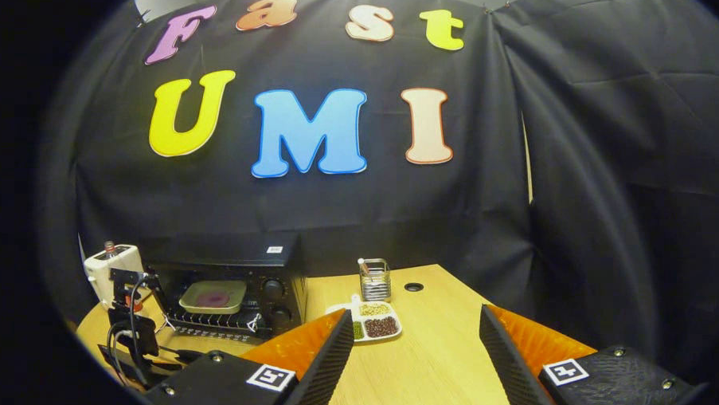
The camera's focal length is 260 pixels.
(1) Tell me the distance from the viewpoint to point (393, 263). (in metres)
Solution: 0.734 m.
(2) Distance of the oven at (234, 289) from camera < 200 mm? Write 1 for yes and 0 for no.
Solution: 0
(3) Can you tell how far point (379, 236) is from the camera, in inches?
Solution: 28.3 in.
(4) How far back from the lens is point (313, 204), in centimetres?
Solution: 68.7 cm.
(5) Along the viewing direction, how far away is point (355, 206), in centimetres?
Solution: 70.4 cm.
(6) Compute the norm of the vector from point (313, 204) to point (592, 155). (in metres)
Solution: 0.815 m.
